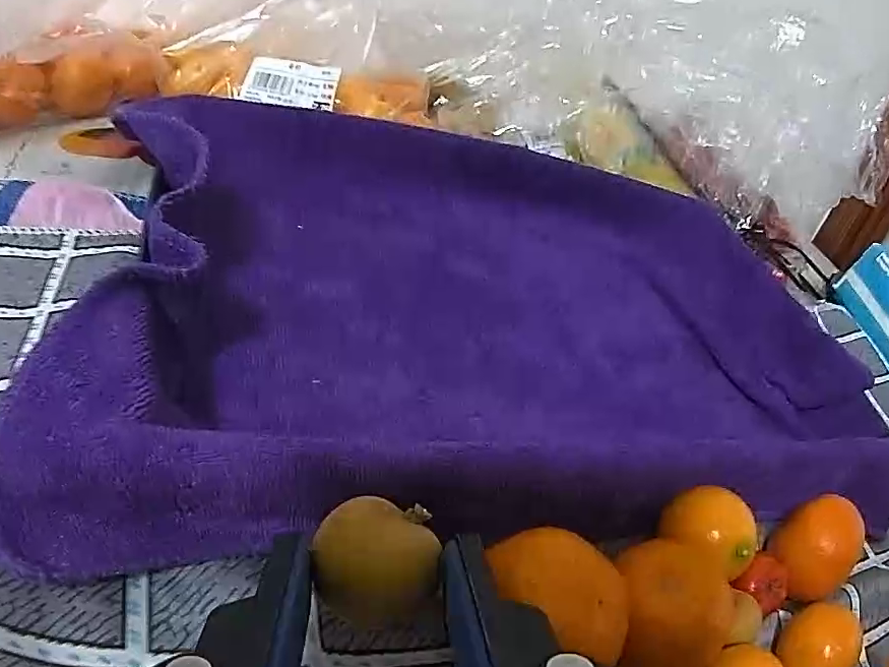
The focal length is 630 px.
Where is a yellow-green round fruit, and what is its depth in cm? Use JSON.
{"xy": [375, 562], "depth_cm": 11.4}
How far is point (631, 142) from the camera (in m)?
0.359
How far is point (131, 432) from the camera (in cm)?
12.6
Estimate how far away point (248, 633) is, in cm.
8.5
